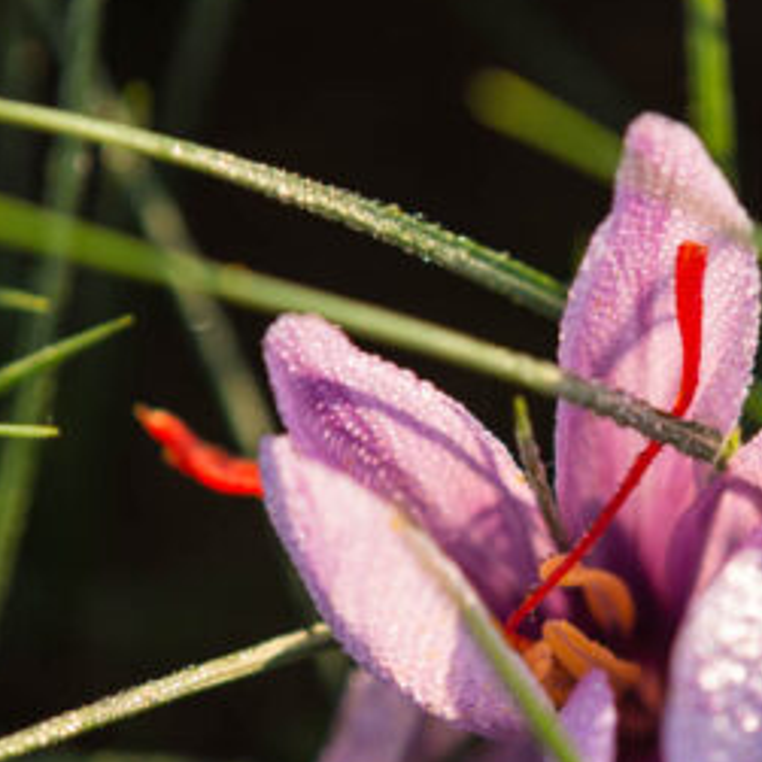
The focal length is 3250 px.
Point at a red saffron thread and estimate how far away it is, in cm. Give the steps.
Position in the image: (648, 453)
Edges: (511, 636), (705, 247)
Apparent size = √((705 − 511)² + (636 − 247)²) = 435 px
True size ≈ 2.4 cm
Distance = focal length × true size ÷ apparent size = 3250 × 2.4 ÷ 435 = 17.9 cm
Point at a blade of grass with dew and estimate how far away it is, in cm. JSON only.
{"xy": [259, 295], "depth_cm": 17.5}
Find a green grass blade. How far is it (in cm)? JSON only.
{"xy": [241, 174], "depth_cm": 18.4}
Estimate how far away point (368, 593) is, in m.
0.17
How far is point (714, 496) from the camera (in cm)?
18.7
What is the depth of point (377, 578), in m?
0.17
